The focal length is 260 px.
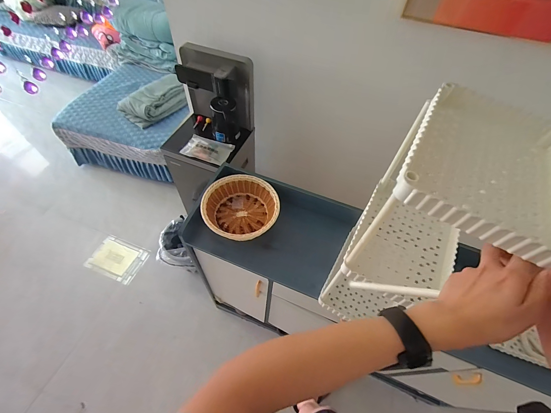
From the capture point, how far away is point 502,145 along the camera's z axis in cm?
42.4

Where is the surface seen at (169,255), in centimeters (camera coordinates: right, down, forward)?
(-58.5, 27.2, 140.3)

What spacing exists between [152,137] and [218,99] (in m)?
0.899

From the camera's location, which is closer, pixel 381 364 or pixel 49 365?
pixel 381 364

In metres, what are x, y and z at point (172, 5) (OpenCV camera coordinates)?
(-0.459, -0.892, 1.151)

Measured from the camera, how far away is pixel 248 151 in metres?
1.342

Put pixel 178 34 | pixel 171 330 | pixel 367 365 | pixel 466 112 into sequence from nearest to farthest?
1. pixel 367 365
2. pixel 466 112
3. pixel 178 34
4. pixel 171 330

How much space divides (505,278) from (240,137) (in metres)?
1.113

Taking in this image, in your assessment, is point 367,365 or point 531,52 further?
point 531,52

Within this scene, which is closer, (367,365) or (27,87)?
(367,365)

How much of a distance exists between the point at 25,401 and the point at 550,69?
2.643 m

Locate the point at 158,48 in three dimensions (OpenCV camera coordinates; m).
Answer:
(-1.009, -1.354, 2.221)

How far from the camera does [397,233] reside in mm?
596

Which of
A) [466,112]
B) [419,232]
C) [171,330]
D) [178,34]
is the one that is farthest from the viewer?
[171,330]

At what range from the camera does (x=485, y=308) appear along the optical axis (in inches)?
10.81

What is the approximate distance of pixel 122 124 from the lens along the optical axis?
183.8cm

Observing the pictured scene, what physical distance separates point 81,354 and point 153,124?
1.468 meters

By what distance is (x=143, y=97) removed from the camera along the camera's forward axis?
186.2 centimetres

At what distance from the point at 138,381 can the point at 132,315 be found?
355 millimetres

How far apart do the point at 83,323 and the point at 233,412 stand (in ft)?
5.735

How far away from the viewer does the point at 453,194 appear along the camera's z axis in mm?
351

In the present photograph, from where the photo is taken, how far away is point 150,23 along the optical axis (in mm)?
2083

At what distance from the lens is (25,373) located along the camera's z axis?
131.4 centimetres
